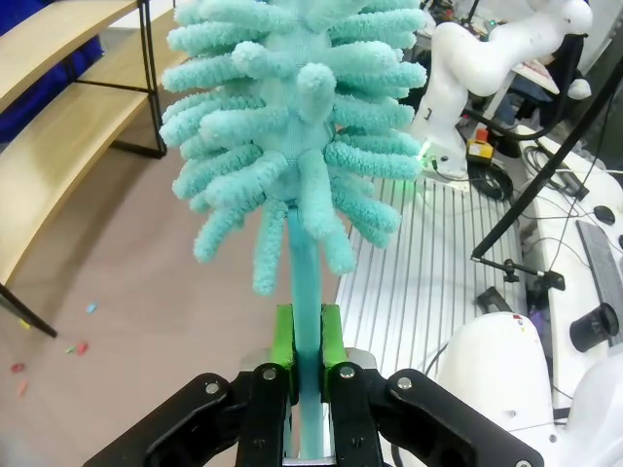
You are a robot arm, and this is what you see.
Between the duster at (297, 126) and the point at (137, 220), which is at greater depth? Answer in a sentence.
It would be the point at (137, 220).
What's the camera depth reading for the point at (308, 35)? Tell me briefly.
Maybe 8.5 centimeters.
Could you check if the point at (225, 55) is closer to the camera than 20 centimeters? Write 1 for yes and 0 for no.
1
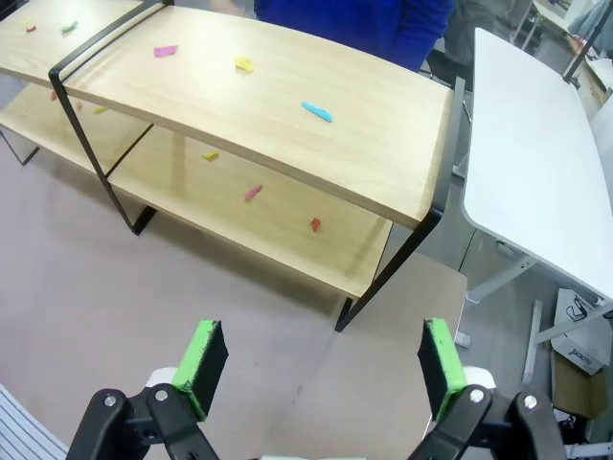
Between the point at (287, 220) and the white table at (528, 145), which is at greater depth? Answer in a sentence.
It would be the white table at (528, 145).
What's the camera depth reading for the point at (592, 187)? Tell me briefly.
Maybe 83.6 centimeters.
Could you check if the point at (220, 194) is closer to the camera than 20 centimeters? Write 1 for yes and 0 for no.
0
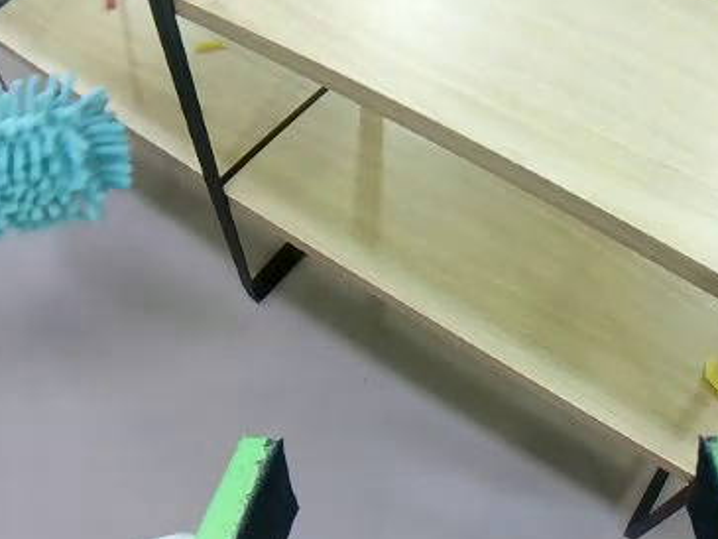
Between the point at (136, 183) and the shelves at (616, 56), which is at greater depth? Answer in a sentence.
It would be the point at (136, 183).
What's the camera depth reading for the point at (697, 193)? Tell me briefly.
Maybe 29.0 centimeters.
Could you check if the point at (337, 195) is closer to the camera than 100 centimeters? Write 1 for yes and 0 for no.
1
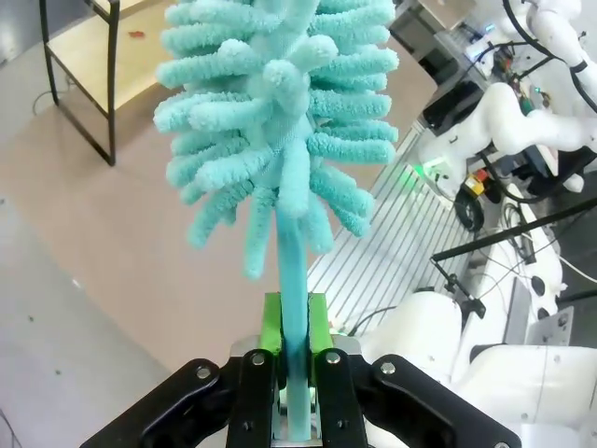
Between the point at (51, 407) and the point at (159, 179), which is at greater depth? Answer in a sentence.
It would be the point at (51, 407).
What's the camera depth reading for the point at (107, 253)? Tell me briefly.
Maybe 50.0 centimeters.
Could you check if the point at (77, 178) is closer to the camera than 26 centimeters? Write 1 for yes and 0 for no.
0
